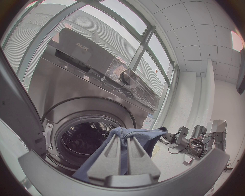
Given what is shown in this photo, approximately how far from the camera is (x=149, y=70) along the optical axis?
4.657 feet

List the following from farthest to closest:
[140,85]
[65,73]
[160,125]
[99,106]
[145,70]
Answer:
[160,125]
[145,70]
[140,85]
[99,106]
[65,73]

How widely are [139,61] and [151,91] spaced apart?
0.952 m

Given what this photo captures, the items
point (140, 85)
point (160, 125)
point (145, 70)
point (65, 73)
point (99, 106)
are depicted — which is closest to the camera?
point (65, 73)

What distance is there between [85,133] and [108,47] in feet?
3.931

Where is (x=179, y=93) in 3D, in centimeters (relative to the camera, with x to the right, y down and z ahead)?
(207.7, -17.5, 195.3)

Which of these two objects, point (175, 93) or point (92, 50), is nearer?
point (92, 50)

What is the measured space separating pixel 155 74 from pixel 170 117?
154.4 centimetres

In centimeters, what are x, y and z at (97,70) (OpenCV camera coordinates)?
(-7.2, -8.0, 17.6)

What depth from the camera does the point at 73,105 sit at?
173mm

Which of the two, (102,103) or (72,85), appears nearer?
(72,85)

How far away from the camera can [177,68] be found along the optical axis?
1921mm

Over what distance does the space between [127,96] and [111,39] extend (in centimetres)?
116.4

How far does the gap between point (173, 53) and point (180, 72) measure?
963 mm

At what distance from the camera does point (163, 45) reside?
58.28 inches

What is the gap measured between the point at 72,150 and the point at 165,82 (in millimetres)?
2519

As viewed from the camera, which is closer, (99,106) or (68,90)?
(68,90)

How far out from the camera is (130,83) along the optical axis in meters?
0.240

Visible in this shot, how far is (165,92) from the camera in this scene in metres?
1.957

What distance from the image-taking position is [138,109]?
0.997ft

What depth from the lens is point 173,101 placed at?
2023 mm

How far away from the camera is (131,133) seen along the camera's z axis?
67 mm

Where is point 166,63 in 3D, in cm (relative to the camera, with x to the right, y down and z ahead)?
(151.7, -115.3, 183.4)
